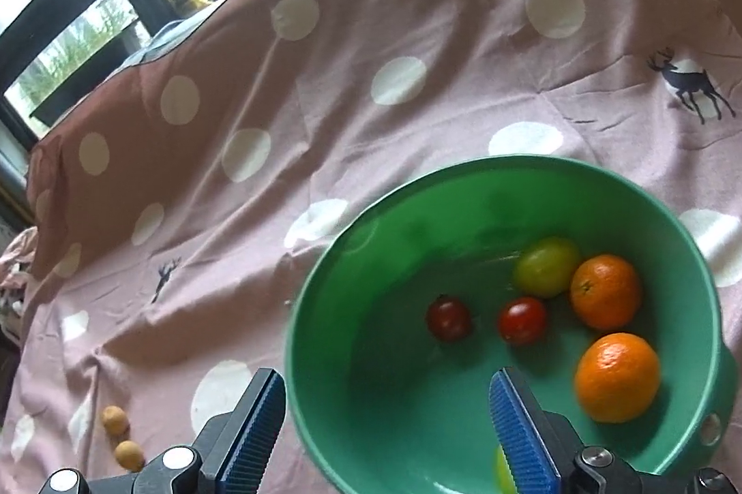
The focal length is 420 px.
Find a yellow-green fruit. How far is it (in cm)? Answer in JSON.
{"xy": [547, 265], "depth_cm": 23.4}
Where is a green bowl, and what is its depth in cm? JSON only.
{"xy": [387, 403], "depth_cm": 23.8}
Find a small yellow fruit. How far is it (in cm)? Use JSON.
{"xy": [129, 456], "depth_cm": 27.4}
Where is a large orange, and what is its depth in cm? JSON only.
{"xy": [615, 379], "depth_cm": 16.9}
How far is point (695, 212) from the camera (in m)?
0.24
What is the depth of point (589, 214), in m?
0.22
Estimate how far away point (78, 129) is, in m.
0.51
